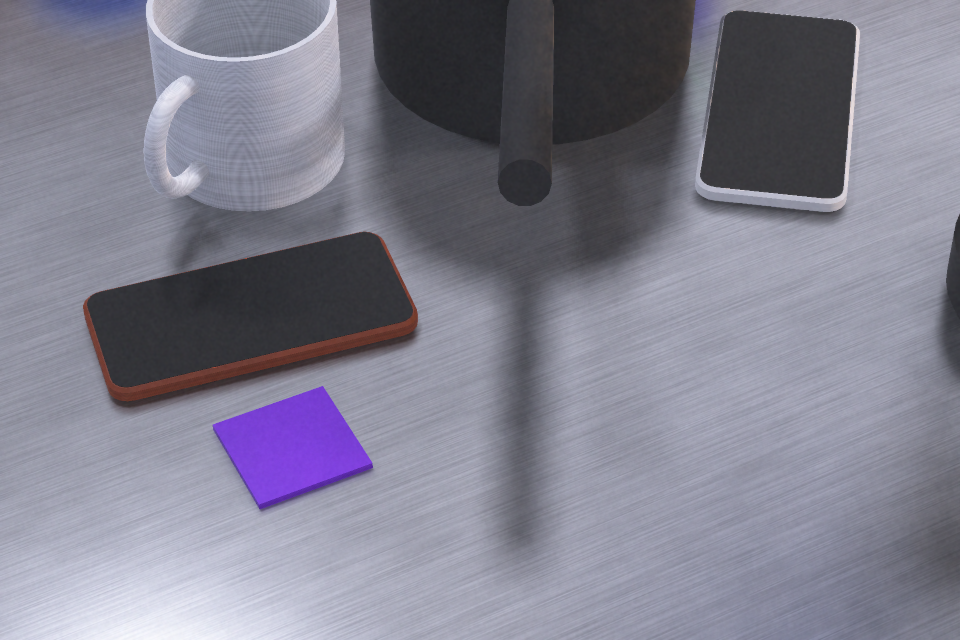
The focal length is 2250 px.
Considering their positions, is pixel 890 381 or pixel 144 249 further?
pixel 144 249

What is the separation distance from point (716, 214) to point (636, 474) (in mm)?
175

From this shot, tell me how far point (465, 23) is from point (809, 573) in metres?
0.32

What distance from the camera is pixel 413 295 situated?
1034mm

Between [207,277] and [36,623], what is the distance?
0.664ft

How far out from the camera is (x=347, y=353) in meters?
1.01

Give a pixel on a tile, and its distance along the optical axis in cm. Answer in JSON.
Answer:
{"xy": [292, 447], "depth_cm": 96.0}

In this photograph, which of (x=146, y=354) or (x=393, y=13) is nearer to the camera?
(x=146, y=354)

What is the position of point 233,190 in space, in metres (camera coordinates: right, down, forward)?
(-0.117, -0.062, 1.070)

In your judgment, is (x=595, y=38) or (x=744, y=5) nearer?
(x=595, y=38)

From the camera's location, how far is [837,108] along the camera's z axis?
3.677 ft

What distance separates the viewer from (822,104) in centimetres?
112.3

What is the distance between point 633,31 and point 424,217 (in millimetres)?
135

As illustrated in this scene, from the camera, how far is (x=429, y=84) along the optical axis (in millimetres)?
1110

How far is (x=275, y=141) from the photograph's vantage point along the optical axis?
1052 millimetres

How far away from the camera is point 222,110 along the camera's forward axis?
1.04 m

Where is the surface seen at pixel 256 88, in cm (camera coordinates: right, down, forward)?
(-10.2, -10.6, 102.9)

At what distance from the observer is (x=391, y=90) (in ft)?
3.75
